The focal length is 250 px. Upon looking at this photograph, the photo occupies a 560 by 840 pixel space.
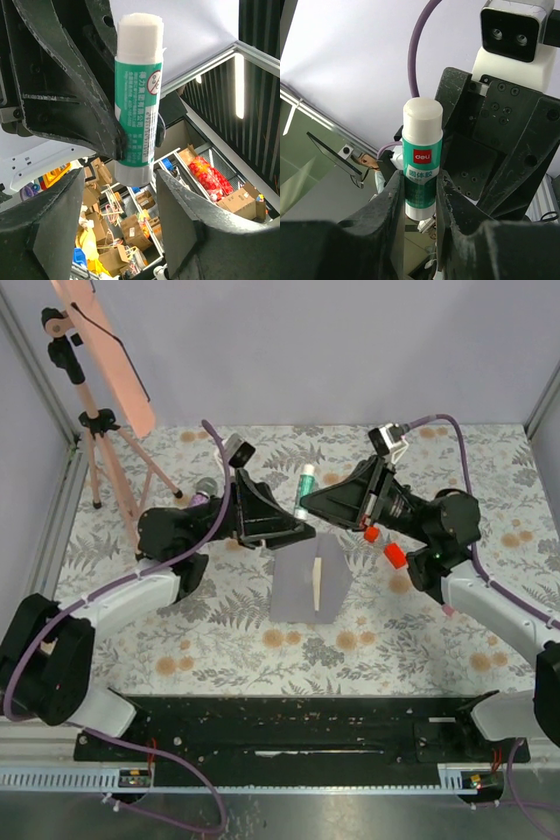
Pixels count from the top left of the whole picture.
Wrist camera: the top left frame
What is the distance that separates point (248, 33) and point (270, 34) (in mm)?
308

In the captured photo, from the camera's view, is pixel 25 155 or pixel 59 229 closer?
pixel 59 229

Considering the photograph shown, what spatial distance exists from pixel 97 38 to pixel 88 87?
42 mm

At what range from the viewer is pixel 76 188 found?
10.8cm

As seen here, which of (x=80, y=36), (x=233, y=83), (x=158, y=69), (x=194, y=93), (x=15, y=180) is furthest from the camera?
(x=194, y=93)

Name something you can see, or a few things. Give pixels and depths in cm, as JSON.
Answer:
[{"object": "green-and-white glue stick", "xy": [138, 87], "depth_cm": 10.0}]

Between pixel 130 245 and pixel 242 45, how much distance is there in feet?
11.193

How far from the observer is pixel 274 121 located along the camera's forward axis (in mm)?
3290

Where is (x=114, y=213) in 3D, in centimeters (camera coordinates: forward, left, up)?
(406.0, 41.9, -119.5)

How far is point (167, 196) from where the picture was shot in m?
0.100

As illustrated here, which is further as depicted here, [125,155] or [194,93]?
[194,93]

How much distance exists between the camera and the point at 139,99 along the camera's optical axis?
0.338 ft

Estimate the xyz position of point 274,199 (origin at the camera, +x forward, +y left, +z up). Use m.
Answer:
(4.000, -2.080, -0.926)

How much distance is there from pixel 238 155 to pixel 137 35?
4680 millimetres

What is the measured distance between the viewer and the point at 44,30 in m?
0.123

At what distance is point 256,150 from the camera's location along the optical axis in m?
4.048

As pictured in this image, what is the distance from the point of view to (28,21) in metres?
0.123

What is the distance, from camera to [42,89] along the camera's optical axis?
15.3 centimetres
